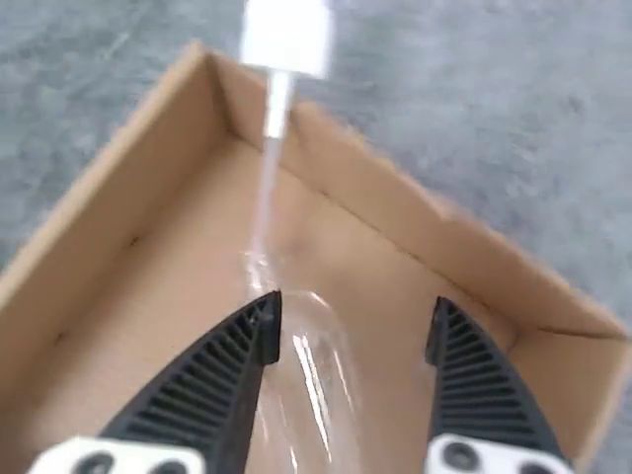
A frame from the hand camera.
Input: Is it the case that the point at (111,308) lies farther from the camera than the point at (59,258)? Answer yes or no.
Output: Yes.
Input: Is it the case that the capped bottle at (301,360) lies farther from the camera than the point at (475,372)? Answer yes or no.
Output: Yes.
Input: How far off is the point at (510,348) from whoever took this picture?
Output: 181 mm.
Input: What's the as-the-crow-flies distance from the point at (335,397) to the capped bottle at (301,360)?
Output: 19 mm.
